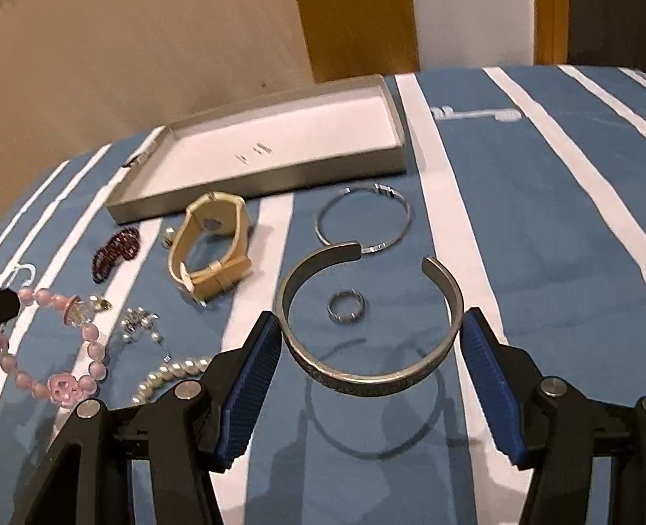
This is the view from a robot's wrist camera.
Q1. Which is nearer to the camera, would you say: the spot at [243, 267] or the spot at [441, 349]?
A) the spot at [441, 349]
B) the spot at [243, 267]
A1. A

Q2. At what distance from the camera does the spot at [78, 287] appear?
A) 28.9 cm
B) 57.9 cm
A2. A

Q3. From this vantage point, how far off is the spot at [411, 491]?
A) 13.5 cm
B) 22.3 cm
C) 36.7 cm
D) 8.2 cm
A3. A

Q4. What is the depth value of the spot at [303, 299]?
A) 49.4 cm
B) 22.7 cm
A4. B

